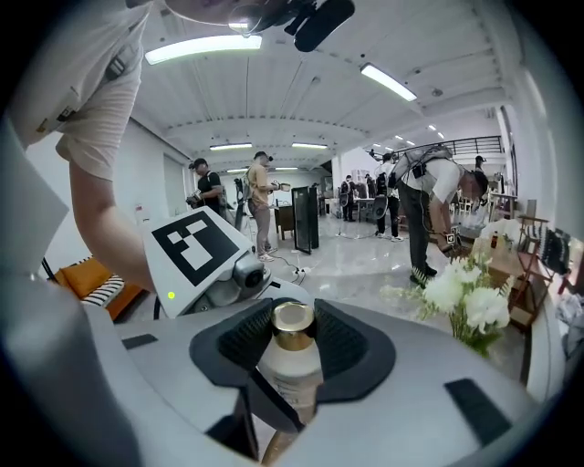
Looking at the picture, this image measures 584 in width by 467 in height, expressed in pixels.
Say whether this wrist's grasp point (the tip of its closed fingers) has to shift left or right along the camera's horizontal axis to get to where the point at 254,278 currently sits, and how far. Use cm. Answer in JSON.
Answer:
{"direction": "left", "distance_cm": 3.0}

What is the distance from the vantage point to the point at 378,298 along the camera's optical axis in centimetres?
108.9

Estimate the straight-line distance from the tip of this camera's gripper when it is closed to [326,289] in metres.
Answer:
1.396

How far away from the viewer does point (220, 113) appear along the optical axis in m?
2.205

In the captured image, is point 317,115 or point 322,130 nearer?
point 317,115

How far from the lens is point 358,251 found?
7.166ft

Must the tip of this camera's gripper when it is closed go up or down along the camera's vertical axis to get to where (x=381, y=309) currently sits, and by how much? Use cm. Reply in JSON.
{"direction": "down", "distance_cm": 62.3}

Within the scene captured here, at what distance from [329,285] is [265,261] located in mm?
1120

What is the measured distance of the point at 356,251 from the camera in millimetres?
2191

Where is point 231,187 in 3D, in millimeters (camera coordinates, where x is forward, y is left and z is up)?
(5120, 2603, 1730)

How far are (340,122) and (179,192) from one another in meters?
5.269

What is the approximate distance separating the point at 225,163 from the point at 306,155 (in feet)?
10.495

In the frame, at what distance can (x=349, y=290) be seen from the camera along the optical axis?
1275mm

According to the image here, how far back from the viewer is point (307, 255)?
221.4 centimetres

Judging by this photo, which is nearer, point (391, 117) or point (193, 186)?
point (391, 117)

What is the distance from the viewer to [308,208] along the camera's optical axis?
2.108 m

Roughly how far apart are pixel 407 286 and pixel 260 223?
2.045 metres

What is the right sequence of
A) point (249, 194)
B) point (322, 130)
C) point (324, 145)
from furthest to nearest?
point (324, 145), point (322, 130), point (249, 194)

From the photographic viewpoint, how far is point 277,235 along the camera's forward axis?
3.579 m

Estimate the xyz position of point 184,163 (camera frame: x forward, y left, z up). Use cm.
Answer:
(363.0, 376.0, 225.5)

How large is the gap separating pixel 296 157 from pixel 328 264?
420.8 centimetres

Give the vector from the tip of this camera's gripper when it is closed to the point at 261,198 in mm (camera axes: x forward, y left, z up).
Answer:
(1762, 474, 500)

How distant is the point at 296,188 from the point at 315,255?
1.143 m

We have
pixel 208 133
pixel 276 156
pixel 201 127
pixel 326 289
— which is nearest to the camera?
pixel 326 289

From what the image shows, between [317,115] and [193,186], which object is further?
[193,186]

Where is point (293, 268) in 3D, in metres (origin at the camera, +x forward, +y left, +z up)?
(1.838, 0.031, -0.529)

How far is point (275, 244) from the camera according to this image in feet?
9.438
